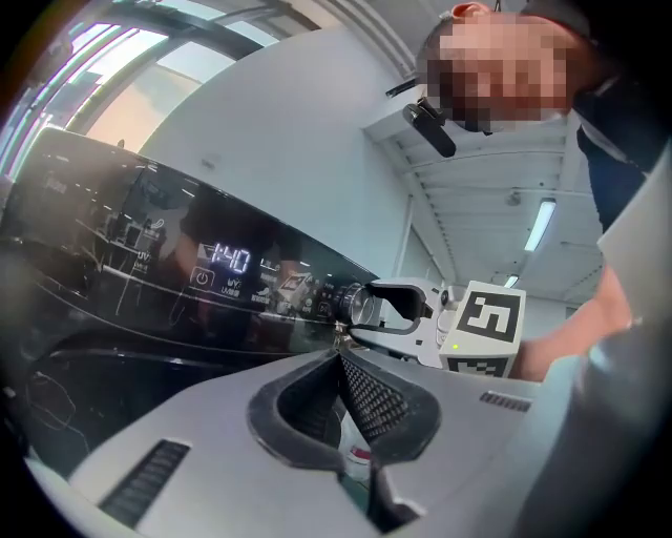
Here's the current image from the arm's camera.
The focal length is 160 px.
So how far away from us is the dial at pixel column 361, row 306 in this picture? Estimated at 22.6cm.
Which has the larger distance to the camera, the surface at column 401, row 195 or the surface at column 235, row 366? The surface at column 401, row 195 is farther.
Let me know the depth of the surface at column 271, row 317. That's 15.4cm.
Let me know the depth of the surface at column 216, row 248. 11.5cm from the camera.
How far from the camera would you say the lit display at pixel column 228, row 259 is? Estimated at 12.2cm.
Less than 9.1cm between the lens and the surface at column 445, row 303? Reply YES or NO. NO
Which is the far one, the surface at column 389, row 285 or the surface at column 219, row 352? Looks like the surface at column 389, row 285.
